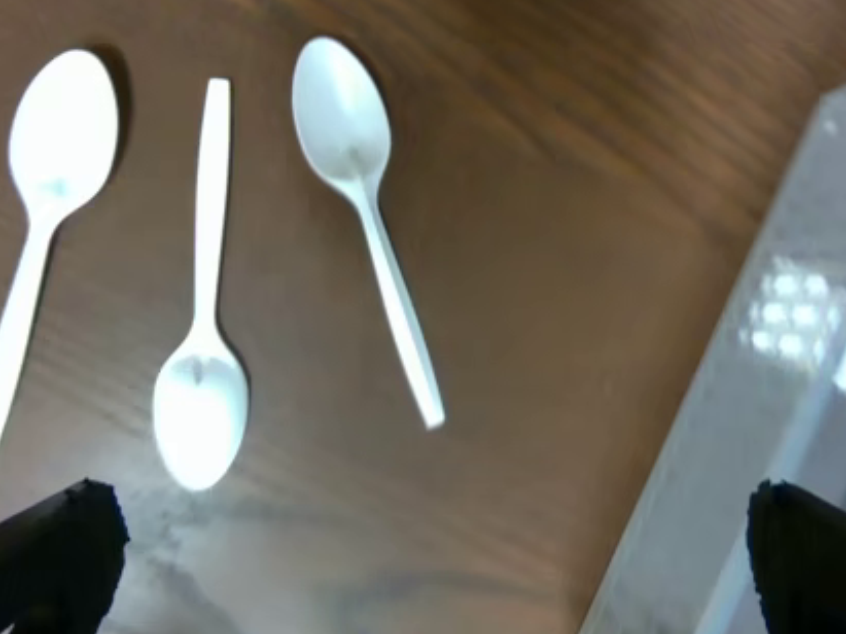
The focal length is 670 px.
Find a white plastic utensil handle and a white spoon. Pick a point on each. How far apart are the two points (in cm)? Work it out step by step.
White plastic utensil handle: pixel (5, 361), depth ≈ 26.1 cm
White spoon: pixel (338, 110), depth ≈ 27.7 cm
Difference in the image plane ≈ 16.5 cm
Depth difference = 27.7 - 26.1 = 1.6 cm
Total distance = sqrt(difference in the image plane^2 + depth difference^2) = sqrt(16.5^2 + 1.6^2) = 16.6 cm
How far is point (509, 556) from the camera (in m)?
0.303
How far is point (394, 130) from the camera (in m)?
0.288
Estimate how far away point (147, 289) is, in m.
0.270
